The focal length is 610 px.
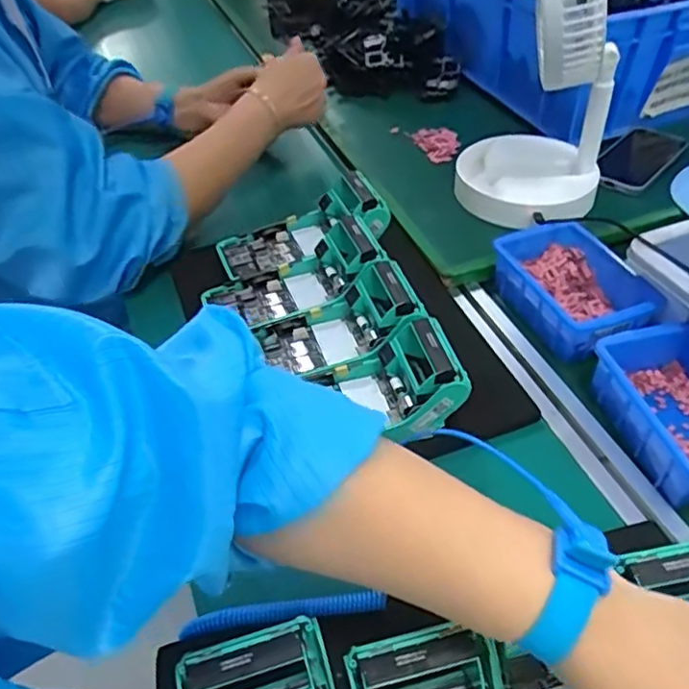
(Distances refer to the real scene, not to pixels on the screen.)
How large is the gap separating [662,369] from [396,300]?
0.796ft

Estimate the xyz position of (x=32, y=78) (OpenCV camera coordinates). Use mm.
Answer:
(-272, -230, 573)

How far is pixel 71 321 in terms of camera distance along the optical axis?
247 millimetres

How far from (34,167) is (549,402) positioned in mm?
482

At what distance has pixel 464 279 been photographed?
24.76 inches

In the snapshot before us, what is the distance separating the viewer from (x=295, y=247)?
0.664 m

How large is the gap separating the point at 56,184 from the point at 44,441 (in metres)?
0.417

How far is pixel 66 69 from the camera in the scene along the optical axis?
2.632 ft

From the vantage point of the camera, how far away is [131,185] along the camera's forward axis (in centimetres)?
61.2

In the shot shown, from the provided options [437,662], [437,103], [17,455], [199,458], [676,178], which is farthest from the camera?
[437,103]

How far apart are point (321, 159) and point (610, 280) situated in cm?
40.5

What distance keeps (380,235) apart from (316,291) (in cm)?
8.6

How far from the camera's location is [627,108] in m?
0.746

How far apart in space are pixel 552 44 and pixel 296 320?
32.2 centimetres

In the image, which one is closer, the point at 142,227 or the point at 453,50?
the point at 142,227

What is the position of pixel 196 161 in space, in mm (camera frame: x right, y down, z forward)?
(-164, -201, 714)

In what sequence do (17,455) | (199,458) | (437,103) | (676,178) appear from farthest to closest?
(437,103), (676,178), (199,458), (17,455)

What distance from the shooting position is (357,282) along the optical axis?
0.550 meters

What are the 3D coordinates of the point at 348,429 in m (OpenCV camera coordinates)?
(0.002, 0.040, 0.286)

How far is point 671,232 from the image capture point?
0.549 metres

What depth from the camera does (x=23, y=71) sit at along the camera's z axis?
571 mm

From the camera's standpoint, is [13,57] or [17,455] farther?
[13,57]

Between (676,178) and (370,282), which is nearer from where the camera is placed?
(370,282)
